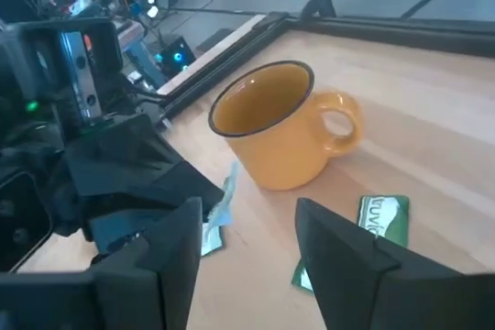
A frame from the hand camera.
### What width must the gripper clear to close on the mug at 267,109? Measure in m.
0.10 m.

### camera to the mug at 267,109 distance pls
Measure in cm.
34 cm.

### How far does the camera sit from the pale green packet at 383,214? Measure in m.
0.25 m.

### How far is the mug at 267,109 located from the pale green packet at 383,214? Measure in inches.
6 in.

